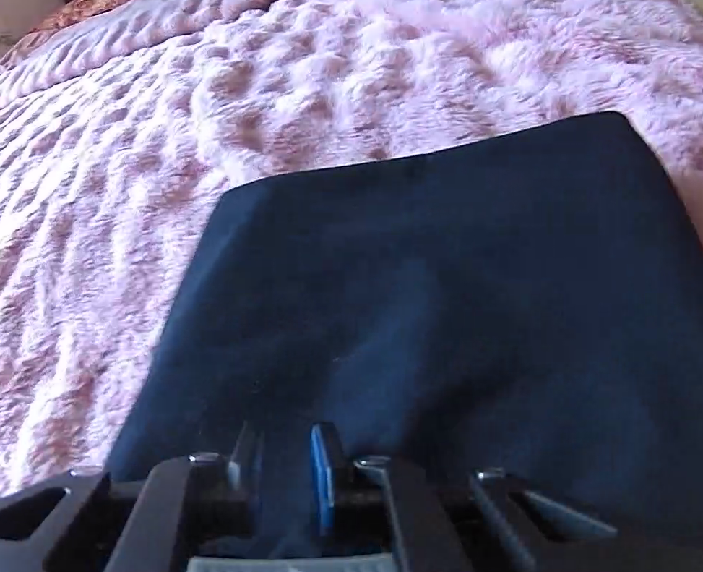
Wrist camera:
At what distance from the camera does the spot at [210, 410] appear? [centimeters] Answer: Around 16.5 cm.
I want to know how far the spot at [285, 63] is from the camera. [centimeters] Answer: Around 57.5 cm.
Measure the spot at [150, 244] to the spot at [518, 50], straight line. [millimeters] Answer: Around 326 mm.
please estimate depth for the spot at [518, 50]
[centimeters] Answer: Around 40.0 cm.
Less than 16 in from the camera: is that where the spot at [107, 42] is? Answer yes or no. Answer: No.
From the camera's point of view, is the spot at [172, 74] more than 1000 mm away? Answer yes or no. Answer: No.
